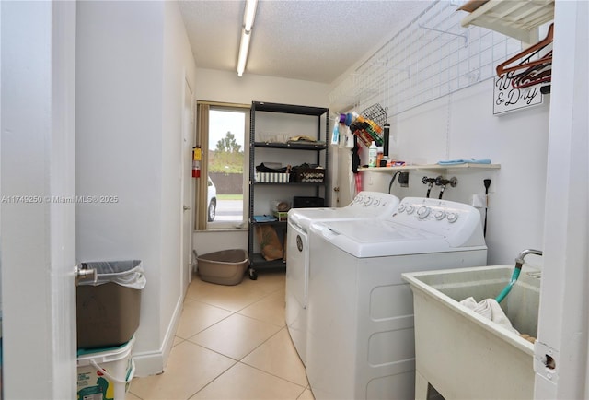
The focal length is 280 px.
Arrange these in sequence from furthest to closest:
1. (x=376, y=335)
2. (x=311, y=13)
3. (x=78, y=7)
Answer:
(x=311, y=13), (x=78, y=7), (x=376, y=335)

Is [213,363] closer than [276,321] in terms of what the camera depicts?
Yes

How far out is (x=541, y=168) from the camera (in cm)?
125

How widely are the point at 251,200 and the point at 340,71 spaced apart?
186 cm

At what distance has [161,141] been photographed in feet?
5.42

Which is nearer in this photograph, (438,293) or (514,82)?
(438,293)

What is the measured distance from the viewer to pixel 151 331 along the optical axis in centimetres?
171

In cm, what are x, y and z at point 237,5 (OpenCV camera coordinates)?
(-43, -149, 216)

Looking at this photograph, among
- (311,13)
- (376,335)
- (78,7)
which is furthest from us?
(311,13)

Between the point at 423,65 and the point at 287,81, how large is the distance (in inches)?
79.3

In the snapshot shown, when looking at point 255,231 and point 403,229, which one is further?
point 255,231

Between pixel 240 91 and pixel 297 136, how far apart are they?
0.91 meters

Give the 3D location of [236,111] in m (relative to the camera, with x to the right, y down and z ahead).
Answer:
(-0.74, -1.14, 3.66)

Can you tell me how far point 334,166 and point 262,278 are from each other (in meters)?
1.67

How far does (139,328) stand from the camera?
1.68 metres

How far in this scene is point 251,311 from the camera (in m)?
2.57

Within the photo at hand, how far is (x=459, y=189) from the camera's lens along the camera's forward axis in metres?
1.67

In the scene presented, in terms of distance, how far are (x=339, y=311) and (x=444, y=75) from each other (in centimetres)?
161

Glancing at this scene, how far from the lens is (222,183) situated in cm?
366

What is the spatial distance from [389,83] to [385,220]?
51.8 inches

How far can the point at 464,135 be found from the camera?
1662mm

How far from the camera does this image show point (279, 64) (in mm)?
3201

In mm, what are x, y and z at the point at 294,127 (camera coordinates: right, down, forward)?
(6, -961, 3762)
